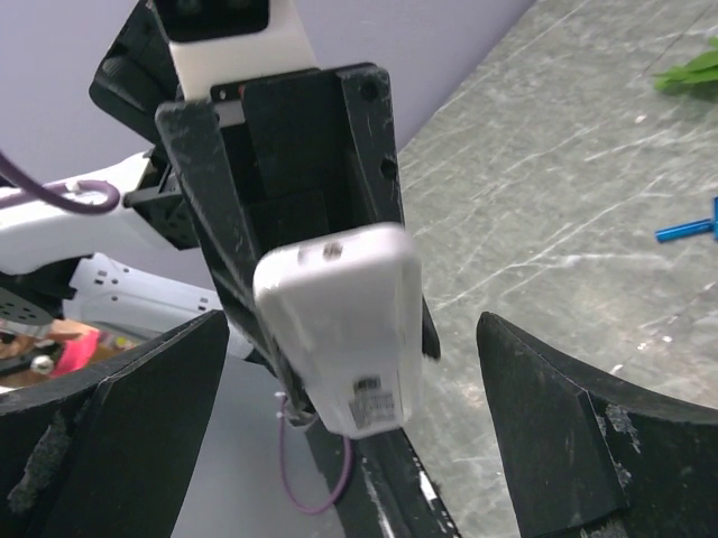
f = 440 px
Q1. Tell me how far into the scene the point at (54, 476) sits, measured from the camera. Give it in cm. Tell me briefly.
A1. Close to 6.8 cm.

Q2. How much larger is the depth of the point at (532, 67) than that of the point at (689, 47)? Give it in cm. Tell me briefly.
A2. Roughly 15.6 cm farther from the camera.

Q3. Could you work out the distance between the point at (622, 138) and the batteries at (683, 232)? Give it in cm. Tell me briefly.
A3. 14.7 cm

